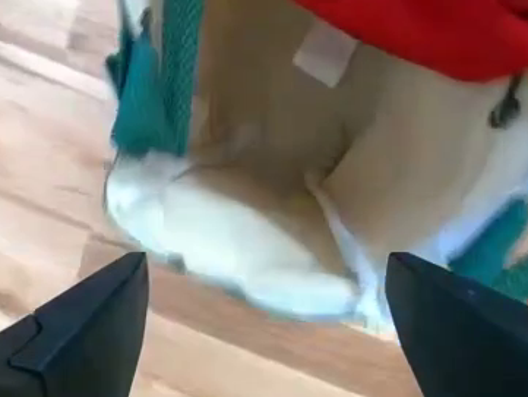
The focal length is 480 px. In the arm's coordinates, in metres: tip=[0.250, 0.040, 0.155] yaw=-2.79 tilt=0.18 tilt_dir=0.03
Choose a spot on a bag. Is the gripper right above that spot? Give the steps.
Bag: pixel (296, 172)
Where the gripper would land: (301, 135)
Error right in the picture: about -0.002 m
Error up in the picture: about -0.020 m
Picture right, in the arm's axes = (cos(yaw), sin(yaw)) = (cos(-2.79), sin(-2.79)) = (-0.939, -0.344)
Picture up, in the arm's axes = (-sin(yaw), cos(yaw)) = (0.344, -0.939)
Move = error right * picture right + error up * picture up = -0.002 * (-0.939, -0.344) + (-0.020) * (0.344, -0.939) = (-0.005, 0.019) m
New position = tip + move = (0.250, 0.040) + (-0.005, 0.019) = (0.245, 0.059) m
Distance to move = sqrt((-0.005)^2 + 0.019^2) = 0.01965 m
Lined up (within 0.02 m)? 0.01965 < 0.02, so yes
